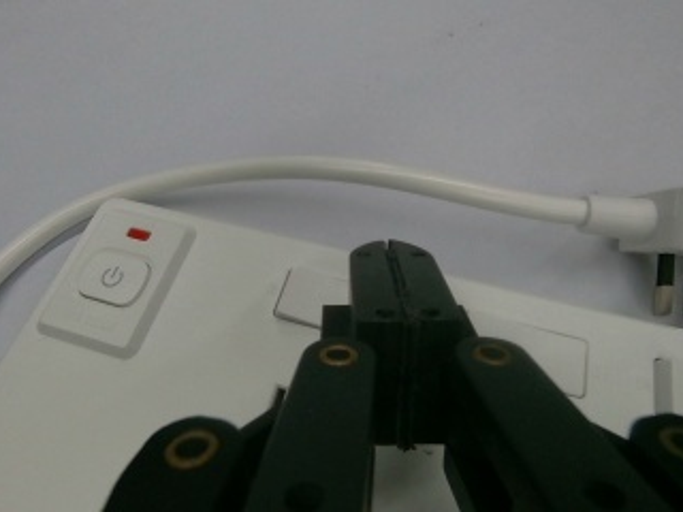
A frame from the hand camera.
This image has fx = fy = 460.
Input: Which is further into the scene, the point at (319, 122) or the point at (453, 225)?
Output: point at (319, 122)
Input: the depth at the point at (481, 37), in m? Leave out the unit.
Output: 0.197
Input: Estimate how far from the lens the point at (50, 26) is. Use m. Leave out the unit.
Output: 0.220
Input: What's the range from the camera to the point at (366, 286), in m? Leave out the unit.
Output: 0.089
Input: If I'm looking through this camera, how far away is the point at (269, 24), in m? Leave out the unit.
Output: 0.210
Input: From the camera, how far is the point at (205, 60), in m? Leave out the unit.
Output: 0.201
